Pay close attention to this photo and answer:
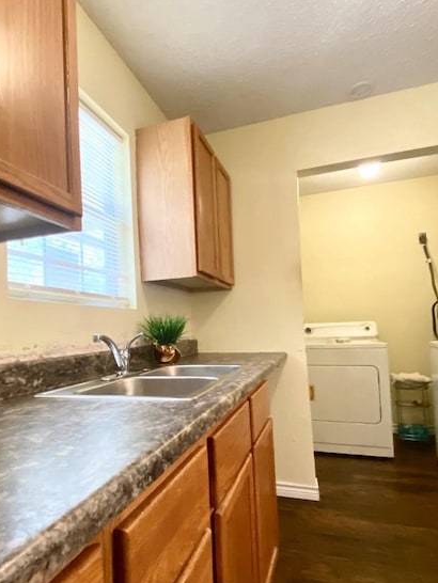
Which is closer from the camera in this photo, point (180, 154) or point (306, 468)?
point (180, 154)

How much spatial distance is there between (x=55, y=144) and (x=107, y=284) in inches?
39.1

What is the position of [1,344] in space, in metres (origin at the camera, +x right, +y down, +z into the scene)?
(-0.67, 0.16, 1.13)

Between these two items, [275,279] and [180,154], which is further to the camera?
[275,279]

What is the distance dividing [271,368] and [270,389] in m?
0.93

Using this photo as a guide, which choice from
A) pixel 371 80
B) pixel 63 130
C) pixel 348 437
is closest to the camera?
pixel 63 130

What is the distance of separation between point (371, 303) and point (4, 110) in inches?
152

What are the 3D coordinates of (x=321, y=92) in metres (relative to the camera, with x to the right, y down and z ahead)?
(0.61, -1.21, 2.55)

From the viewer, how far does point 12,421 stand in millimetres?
780

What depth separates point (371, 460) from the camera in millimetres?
3103

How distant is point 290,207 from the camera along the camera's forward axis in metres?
2.76

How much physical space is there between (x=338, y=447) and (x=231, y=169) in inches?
93.2

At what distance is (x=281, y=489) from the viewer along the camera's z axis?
2.55m

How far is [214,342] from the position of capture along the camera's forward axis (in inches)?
110

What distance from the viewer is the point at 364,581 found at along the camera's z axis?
166 centimetres

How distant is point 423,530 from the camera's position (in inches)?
82.0

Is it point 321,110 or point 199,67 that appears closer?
point 199,67

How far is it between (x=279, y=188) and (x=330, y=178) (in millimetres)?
1287

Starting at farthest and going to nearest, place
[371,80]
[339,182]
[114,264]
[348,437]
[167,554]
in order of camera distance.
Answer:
[339,182]
[348,437]
[371,80]
[114,264]
[167,554]

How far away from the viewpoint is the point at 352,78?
7.97 ft

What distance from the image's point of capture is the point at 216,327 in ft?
9.22

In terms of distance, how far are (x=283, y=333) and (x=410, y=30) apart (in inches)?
68.3

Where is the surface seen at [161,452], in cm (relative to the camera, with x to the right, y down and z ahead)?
(-9, 25, 59)
